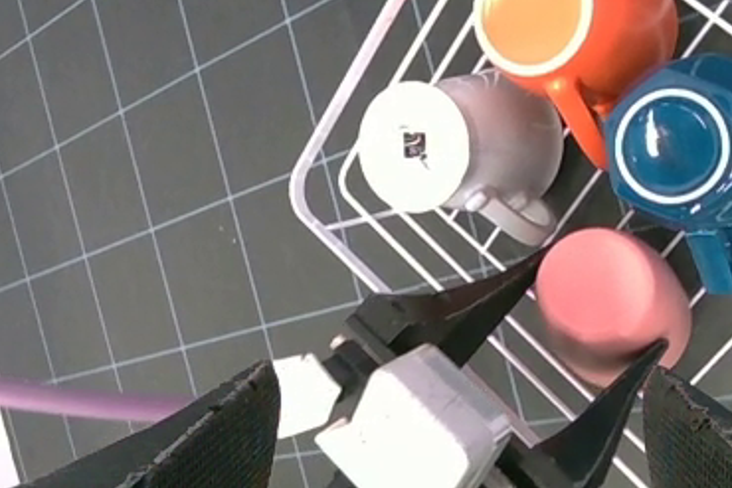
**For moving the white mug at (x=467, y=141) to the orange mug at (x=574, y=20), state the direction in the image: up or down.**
up

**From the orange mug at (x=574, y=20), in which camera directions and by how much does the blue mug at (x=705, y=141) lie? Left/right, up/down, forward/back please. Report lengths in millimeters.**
49 mm to the right, 57 mm down, 27 mm back

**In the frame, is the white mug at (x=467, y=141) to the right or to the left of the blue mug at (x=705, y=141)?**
left

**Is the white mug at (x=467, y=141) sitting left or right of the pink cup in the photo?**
left

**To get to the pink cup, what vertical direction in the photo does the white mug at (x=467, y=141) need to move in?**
down

